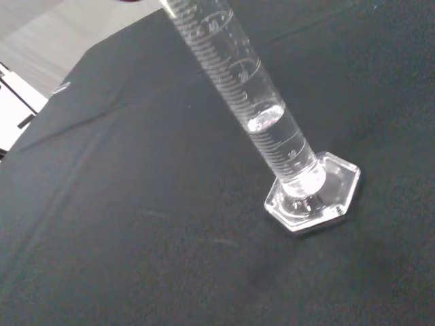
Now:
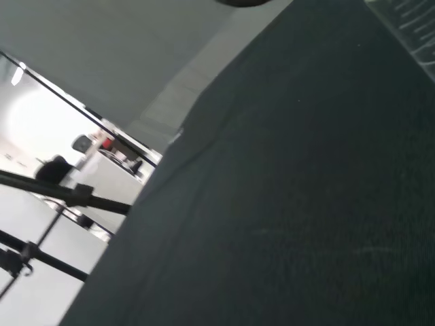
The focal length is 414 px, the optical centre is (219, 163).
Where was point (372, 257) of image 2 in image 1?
[222, 246]
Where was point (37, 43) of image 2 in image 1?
out of view
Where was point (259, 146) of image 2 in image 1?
[151, 135]
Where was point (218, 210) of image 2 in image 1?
[109, 184]
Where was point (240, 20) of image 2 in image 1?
out of view
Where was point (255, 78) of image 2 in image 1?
[151, 60]
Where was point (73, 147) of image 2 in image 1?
out of view
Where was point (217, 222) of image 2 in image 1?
[108, 195]
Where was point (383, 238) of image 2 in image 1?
[231, 235]
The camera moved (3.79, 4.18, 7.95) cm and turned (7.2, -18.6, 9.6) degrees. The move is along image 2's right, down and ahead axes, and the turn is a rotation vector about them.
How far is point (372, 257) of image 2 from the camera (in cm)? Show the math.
Match in image 1: (222, 246)
Lens distortion: small
Corrected for the turn = (222, 246) rotated by (-7.2, 18.6, -9.6) degrees = (384, 295)
Disparity in y = 295 - 257 = 38 px
Pixels from centre = 295 - 163 = 132 px
Depth = (focal length · move down - pixels from centre · move ahead) / disparity = (414 · 4.18 - 132 · 7.95) / 38 = (1730.52 - 1049.4) / 38 = 681.12 / 38 = 17.9 cm
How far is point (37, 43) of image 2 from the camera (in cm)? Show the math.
Match in image 1: out of view, so can't triangulate
Depth ≈ 199.4 cm
